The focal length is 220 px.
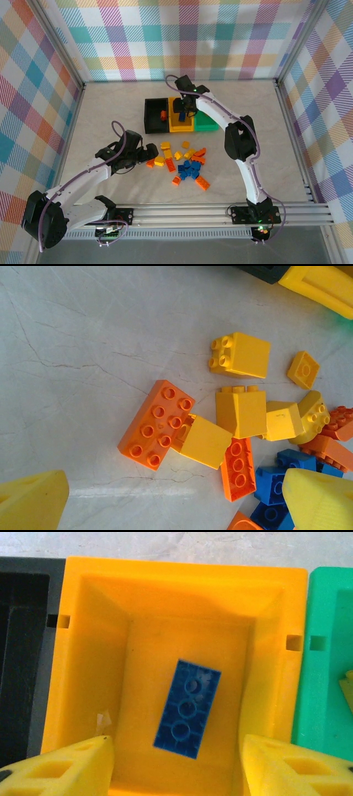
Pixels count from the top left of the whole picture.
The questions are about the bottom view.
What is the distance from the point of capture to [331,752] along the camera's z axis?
0.162 m

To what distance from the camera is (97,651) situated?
0.135m

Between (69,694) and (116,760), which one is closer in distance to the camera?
(69,694)

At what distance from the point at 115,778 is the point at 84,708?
0.289ft

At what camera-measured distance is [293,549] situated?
0.174m

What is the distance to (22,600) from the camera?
0.606 ft

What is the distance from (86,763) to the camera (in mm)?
67

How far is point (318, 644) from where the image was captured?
95 millimetres

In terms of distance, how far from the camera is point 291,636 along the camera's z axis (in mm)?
99

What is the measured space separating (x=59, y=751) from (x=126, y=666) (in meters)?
0.111

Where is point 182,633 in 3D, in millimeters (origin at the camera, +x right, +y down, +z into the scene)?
(7, -26, 178)

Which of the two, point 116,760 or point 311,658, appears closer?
point 311,658

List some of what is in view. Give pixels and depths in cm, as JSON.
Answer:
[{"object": "blue brick", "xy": [187, 707], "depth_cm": 15.5}, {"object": "yellow bin", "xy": [181, 587], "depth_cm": 11.3}]

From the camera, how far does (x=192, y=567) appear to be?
4.09 inches

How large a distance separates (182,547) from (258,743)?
171 millimetres

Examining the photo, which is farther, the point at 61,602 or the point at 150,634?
the point at 150,634

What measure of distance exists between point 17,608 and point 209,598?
0.186 m

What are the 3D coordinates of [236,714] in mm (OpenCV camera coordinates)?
(49, 40, 170)
